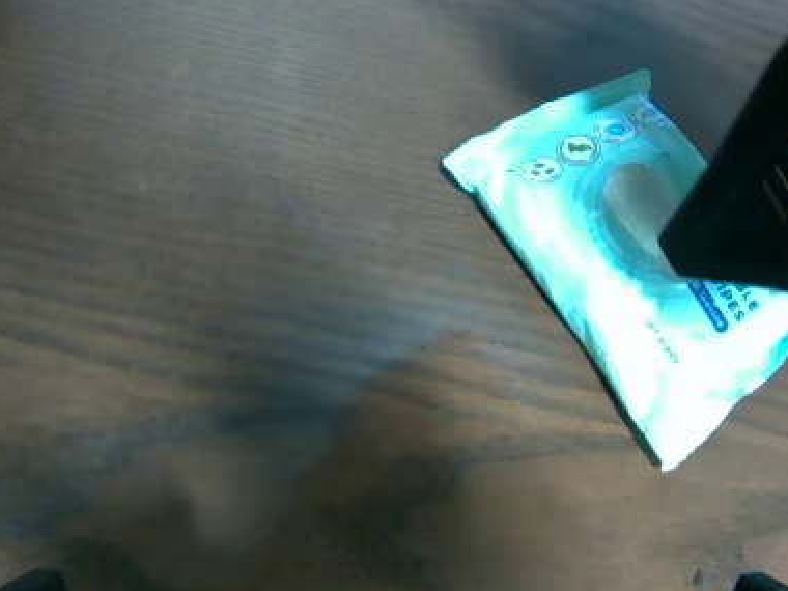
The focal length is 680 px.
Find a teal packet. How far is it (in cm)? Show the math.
Position in the image: (579, 177)
Endpoints: (543, 105), (750, 393)
Apparent span = √((750 - 543)² + (393 - 105)²) = 355 px
Actual span ≈ 12.1 cm
Distance = focal length · actual span / apparent span = 680 · 12.1 / 355 = 23.2 cm
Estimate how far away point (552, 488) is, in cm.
20.6
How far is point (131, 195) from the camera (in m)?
0.211
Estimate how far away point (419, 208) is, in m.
0.235
